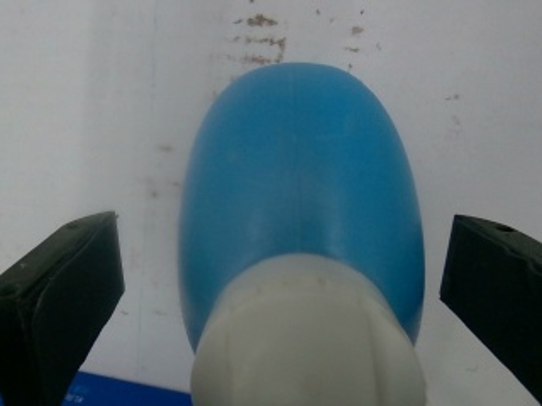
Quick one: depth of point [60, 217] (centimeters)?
24.2 cm

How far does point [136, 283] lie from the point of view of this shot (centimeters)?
25.1 cm

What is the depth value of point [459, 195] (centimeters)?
23.0 cm

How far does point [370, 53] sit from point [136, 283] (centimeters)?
21.0 cm

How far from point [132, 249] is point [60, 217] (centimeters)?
5.5 cm

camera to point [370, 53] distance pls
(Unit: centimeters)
21.1 cm

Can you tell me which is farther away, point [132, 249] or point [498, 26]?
point [132, 249]

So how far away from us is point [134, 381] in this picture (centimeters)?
27.1 cm

